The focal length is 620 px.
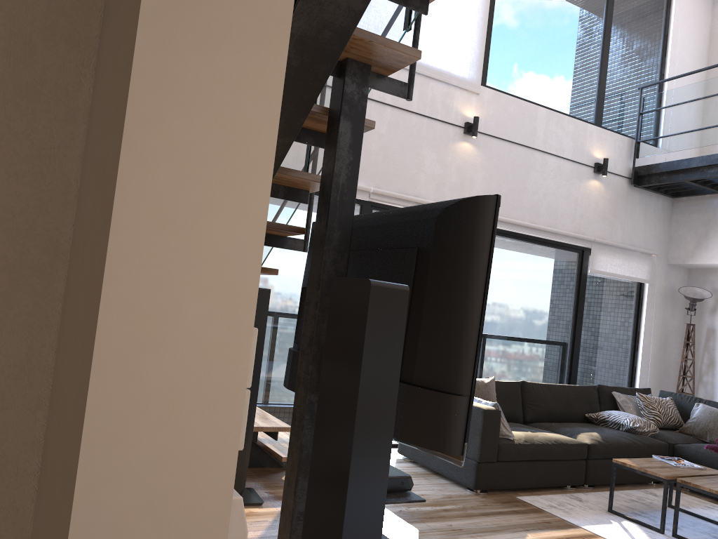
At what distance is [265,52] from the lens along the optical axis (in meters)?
0.55

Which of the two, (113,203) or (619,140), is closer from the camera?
(113,203)

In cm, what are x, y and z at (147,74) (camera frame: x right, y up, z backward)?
(-17, 16, -50)

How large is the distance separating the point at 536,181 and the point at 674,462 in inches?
113

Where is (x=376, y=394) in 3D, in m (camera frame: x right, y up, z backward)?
(0.03, -0.19, -1.04)

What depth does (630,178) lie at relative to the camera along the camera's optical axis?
667 centimetres

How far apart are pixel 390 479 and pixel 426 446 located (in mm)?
435

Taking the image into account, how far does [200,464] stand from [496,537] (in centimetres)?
326

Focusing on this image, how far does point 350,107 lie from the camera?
215 centimetres

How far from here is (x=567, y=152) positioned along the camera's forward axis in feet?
20.4

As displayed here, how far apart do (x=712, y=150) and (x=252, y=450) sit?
6176 mm

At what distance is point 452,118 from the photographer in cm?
553

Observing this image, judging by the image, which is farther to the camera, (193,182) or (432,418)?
(432,418)

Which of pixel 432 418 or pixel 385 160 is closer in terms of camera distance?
pixel 432 418

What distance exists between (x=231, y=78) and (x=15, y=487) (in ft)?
2.04

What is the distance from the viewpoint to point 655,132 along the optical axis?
649 cm

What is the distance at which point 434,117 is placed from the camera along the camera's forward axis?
17.8 feet

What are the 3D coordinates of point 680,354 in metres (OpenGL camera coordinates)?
(3.70, -0.87, -7.15)

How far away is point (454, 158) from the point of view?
5.55m

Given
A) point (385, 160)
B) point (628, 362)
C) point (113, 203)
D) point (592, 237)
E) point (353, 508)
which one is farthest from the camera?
point (628, 362)

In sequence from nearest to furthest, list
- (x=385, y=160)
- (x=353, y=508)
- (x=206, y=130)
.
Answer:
(x=206, y=130) < (x=353, y=508) < (x=385, y=160)

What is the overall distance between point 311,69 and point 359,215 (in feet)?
2.14

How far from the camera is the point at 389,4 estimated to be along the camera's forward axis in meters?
2.45
